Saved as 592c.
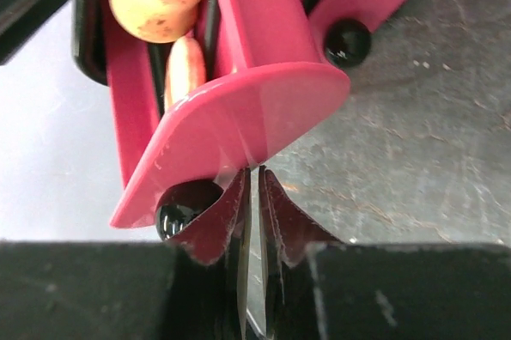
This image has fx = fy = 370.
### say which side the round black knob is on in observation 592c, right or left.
right

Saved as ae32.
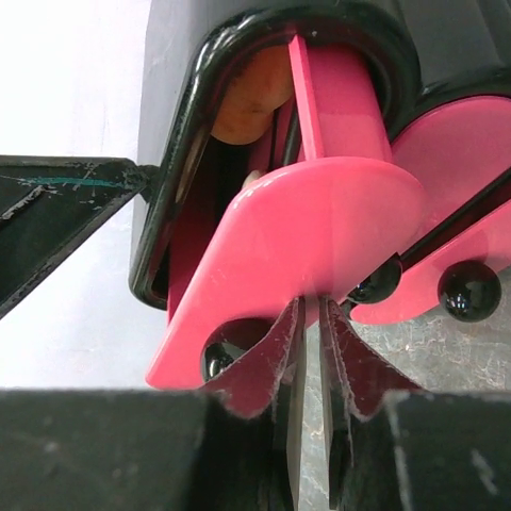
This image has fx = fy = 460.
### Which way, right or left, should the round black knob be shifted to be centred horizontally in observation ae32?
left

